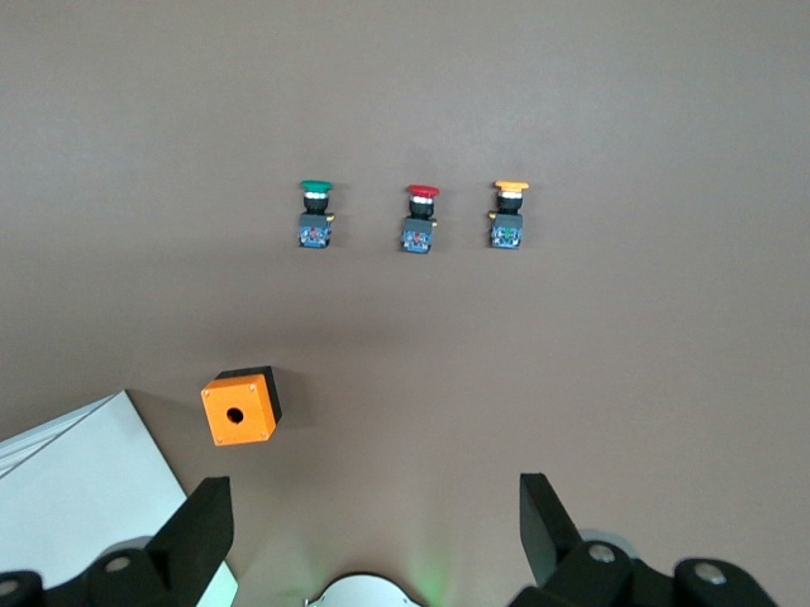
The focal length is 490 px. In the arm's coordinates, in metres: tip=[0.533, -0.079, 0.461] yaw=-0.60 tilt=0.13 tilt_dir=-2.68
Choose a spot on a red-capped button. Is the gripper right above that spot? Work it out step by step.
Red-capped button: pixel (418, 190)
Spot straight below the gripper: (419, 267)
Gap right in the picture ≈ 0.001 m
Gap up in the picture ≈ 0.095 m
Picture right, in the arm's axes = (cos(yaw), sin(yaw)) = (cos(-0.60), sin(-0.60)) = (0.825, -0.565)
Picture up, in the arm's axes = (-sin(yaw), cos(yaw)) = (0.565, 0.825)
Move = gap right * picture right + gap up * picture up = 0.001 * (0.825, -0.565) + 0.095 * (0.565, 0.825) = (0.054, 0.078) m
Goal = tip + move = (0.533, -0.079) + (0.054, 0.078) = (0.587, -0.001) m
Length of the move = sqrt(0.054^2 + 0.078^2) = 0.095 m
Lined up (within 0.02 m)? 0.095 >= 0.02, so no
